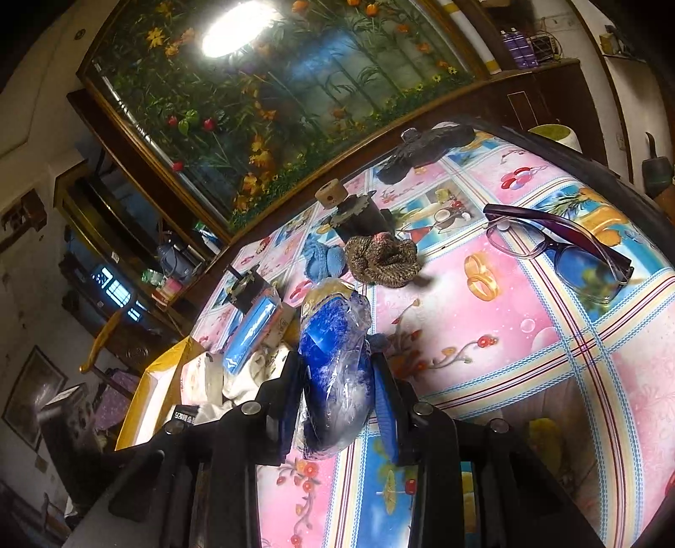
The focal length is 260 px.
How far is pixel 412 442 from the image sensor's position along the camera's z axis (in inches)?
2.55

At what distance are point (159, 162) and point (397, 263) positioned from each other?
1.80 metres

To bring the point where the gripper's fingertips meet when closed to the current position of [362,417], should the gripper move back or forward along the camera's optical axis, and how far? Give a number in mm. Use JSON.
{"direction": "back", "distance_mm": 30}

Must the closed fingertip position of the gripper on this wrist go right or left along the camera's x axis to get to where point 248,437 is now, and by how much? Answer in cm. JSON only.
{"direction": "left", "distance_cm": 2.6}

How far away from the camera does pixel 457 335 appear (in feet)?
0.52

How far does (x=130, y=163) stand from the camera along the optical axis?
1.26m

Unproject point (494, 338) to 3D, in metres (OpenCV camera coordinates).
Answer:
(0.099, 0.029, 0.135)

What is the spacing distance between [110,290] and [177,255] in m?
2.85

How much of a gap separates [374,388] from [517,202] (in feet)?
0.72

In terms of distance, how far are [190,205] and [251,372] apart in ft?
5.44

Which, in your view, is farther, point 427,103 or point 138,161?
point 138,161

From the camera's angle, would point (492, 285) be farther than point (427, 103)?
No

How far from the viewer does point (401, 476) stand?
11.4 centimetres

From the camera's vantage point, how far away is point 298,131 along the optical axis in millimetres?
1183

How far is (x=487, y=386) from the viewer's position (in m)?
0.12

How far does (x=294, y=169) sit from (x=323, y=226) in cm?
103.0

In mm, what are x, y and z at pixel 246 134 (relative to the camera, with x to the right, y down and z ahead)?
(-479, -868, 1188)

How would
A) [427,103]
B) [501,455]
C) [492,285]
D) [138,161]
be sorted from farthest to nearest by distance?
[138,161]
[427,103]
[492,285]
[501,455]

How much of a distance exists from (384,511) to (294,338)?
179 mm

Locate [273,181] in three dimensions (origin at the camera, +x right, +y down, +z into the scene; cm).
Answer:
(-34.5, -63.3, 137.0)

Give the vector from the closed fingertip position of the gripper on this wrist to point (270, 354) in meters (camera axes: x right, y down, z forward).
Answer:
(-0.062, 0.024, 0.110)

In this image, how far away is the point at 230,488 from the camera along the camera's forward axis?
0.04m

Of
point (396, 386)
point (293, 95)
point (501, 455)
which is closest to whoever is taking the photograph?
point (501, 455)

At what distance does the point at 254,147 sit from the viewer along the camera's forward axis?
122.9cm

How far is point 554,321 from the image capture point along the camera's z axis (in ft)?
0.36

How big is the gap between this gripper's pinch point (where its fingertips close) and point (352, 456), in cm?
7.1

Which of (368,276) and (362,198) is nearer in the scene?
(368,276)
